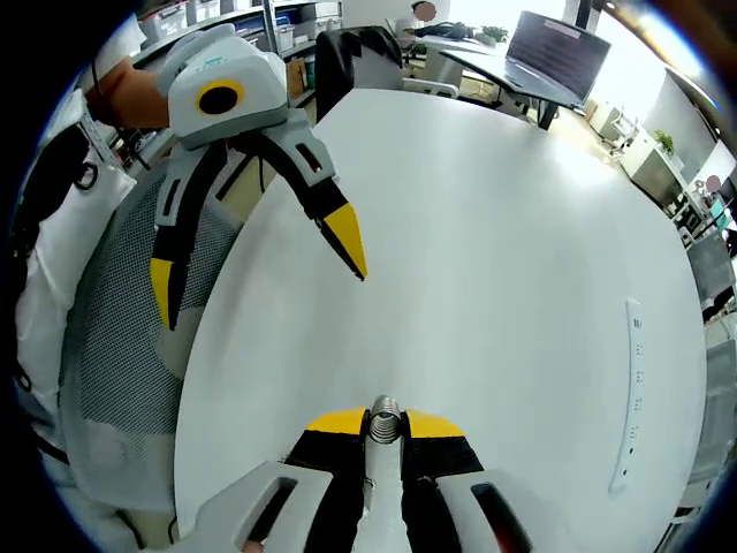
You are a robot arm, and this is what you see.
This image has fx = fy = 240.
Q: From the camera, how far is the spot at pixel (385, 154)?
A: It's roughly 325 millimeters from the lens.
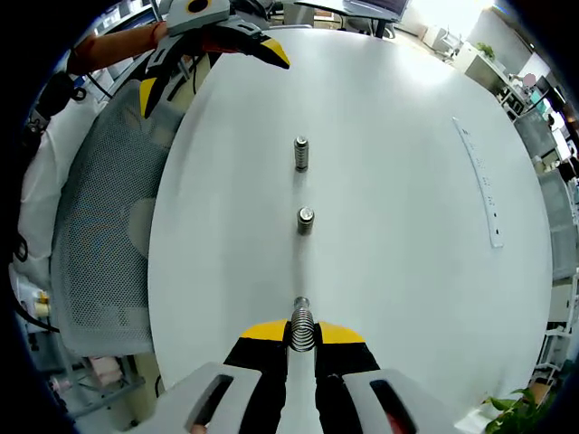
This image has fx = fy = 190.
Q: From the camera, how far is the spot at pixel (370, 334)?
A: It's roughly 196 millimeters from the lens.
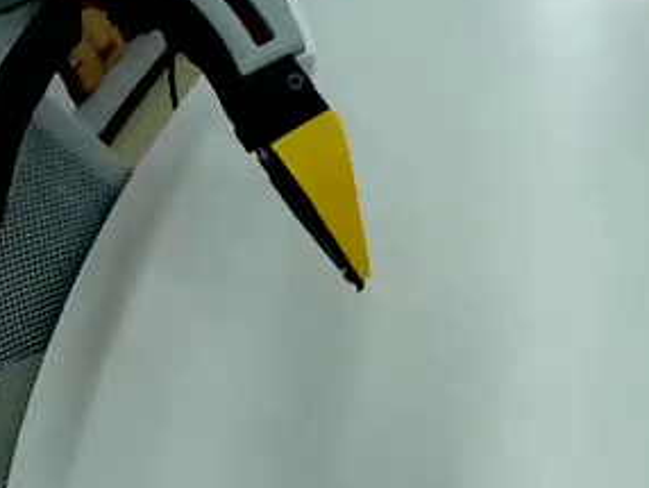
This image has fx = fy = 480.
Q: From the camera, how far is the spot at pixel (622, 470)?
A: It's roughly 149 millimeters from the lens.
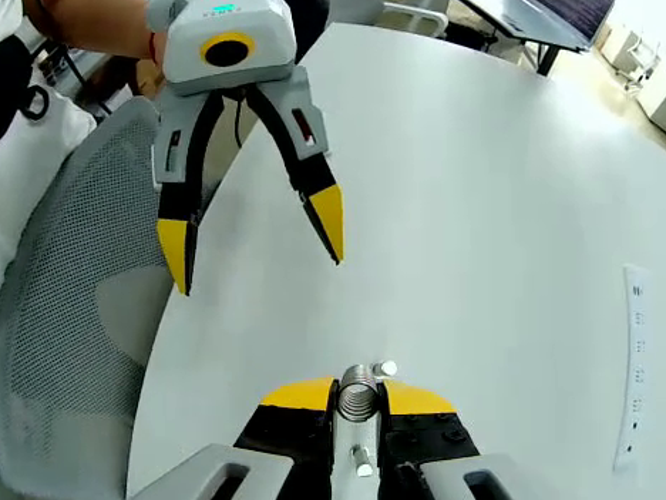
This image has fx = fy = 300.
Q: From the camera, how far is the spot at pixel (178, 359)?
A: It's roughly 261 millimeters from the lens.
